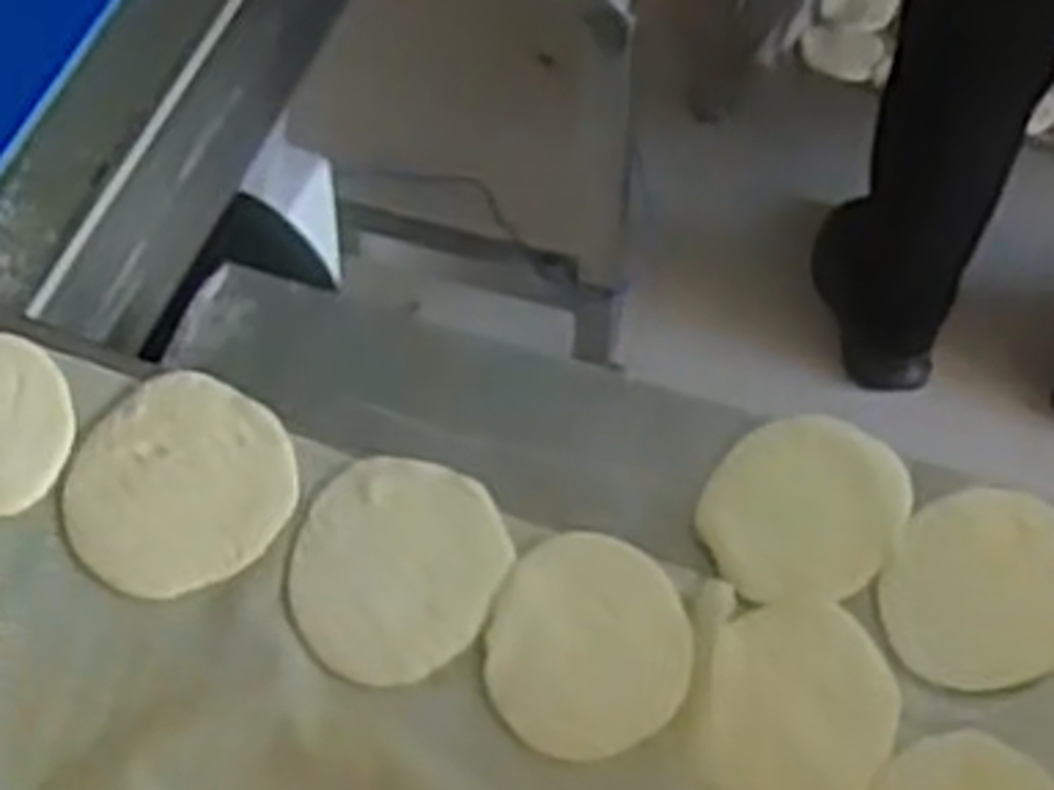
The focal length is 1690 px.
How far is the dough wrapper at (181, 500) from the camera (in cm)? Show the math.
Endpoints: (60, 485), (301, 485)
Physical span ≈ 10.3 cm
Apparent span = 301 − 60 = 241 px
Depth = focal length × physical span / apparent span = 1690 × 10.3 / 241 = 72.2 cm
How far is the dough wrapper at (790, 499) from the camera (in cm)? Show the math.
Endpoints: (694, 508), (913, 507)
Physical span ≈ 9.8 cm
Apparent span = √((913 − 694)² + (508 − 507)²) = 219 px
Depth = focal length × physical span / apparent span = 1690 × 9.8 / 219 = 75.6 cm
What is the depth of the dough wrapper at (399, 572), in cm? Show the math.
Endpoints: (286, 559), (516, 559)
Physical span ≈ 9.8 cm
Apparent span = 516 − 286 = 230 px
Depth = focal length × physical span / apparent span = 1690 × 9.8 / 230 = 72.0 cm
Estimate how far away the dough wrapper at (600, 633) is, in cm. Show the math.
Endpoints: (587, 532), (587, 763)
Physical span ≈ 9.8 cm
Apparent span = 763 − 532 = 231 px
Depth = focal length × physical span / apparent span = 1690 × 9.8 / 231 = 71.7 cm
